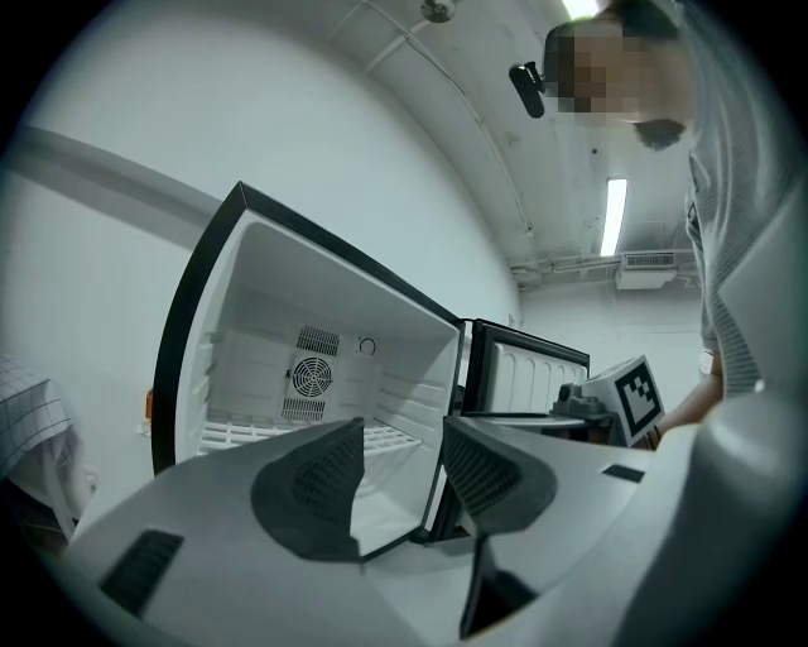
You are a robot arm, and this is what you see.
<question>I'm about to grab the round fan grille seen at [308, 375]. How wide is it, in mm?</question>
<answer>It measures about 84 mm.</answer>
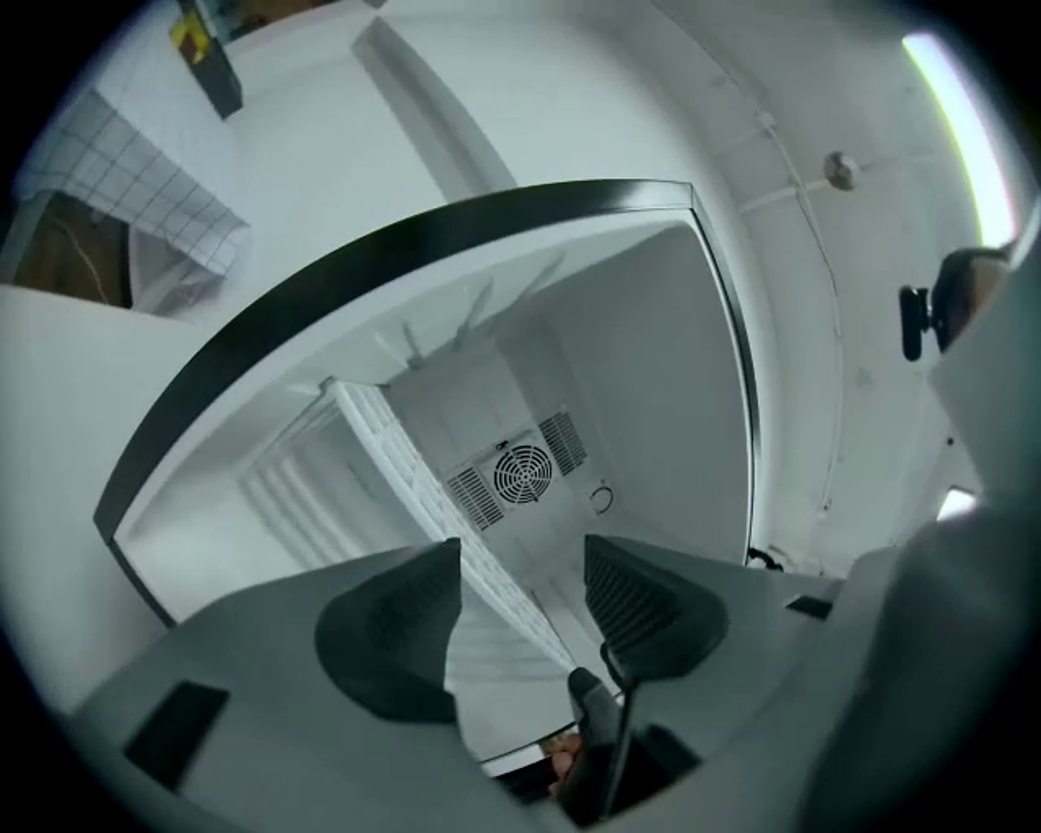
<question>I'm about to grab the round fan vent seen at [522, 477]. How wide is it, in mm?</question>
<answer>It measures about 83 mm.</answer>
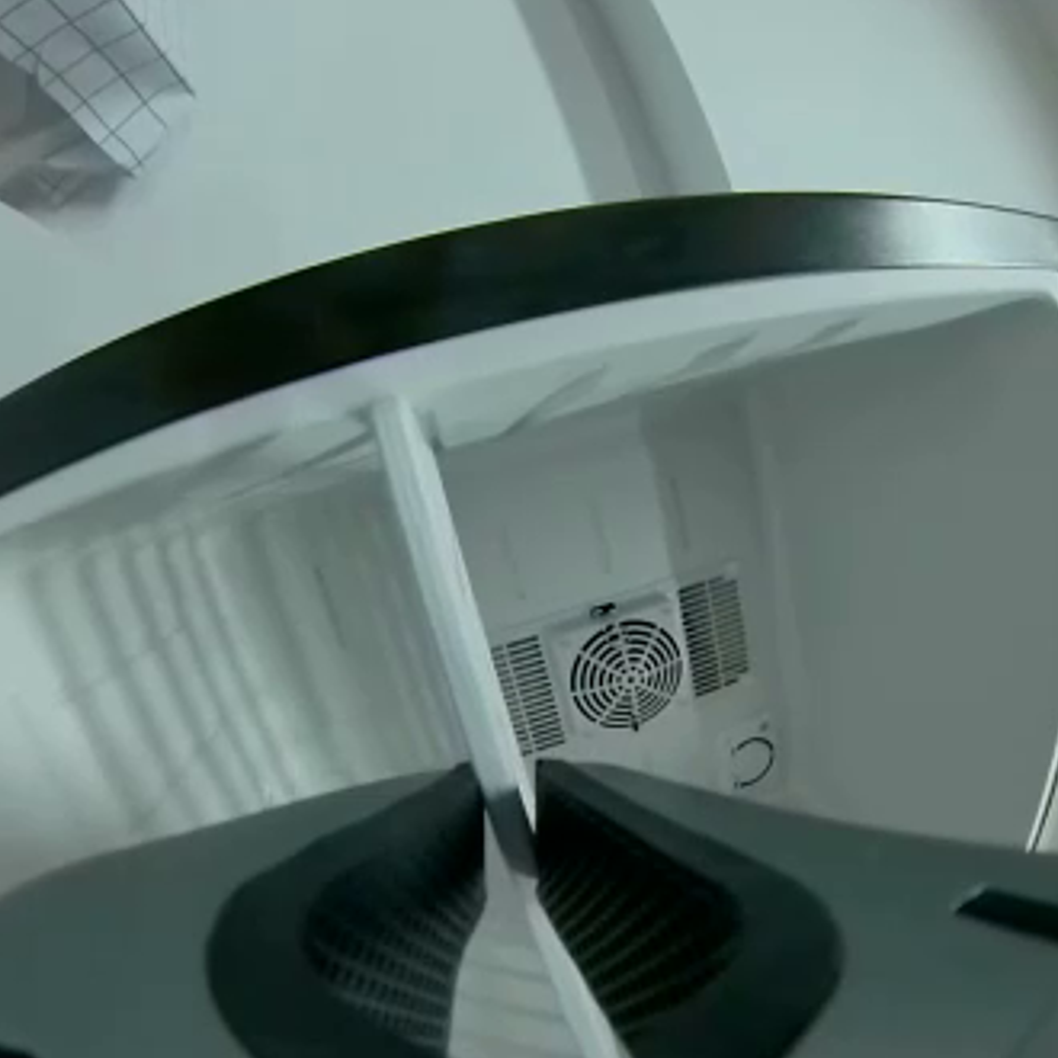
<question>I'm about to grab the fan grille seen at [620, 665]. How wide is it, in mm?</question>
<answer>It measures about 84 mm.</answer>
